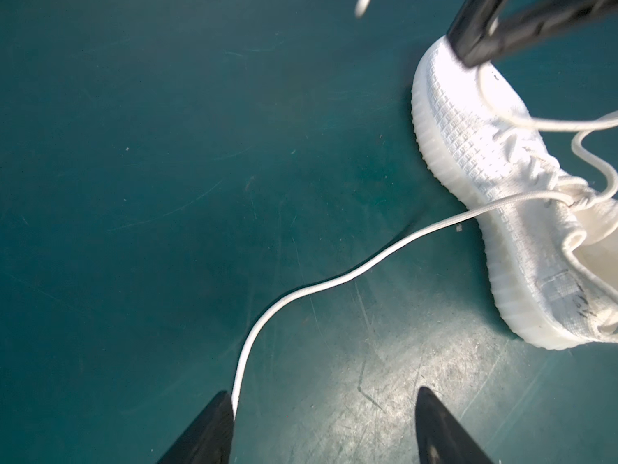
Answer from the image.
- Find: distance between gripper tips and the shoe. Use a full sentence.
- Measured at the fingertips, my distance to the shoe is 16.9 centimetres.
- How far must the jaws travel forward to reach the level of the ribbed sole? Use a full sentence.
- Counting only the direction the gripper points, the ribbed sole is ahead of the jaw tips by 8.9 centimetres.
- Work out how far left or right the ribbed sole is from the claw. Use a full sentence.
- Taken left-right from the claw, the ribbed sole is located 15.1 centimetres right.
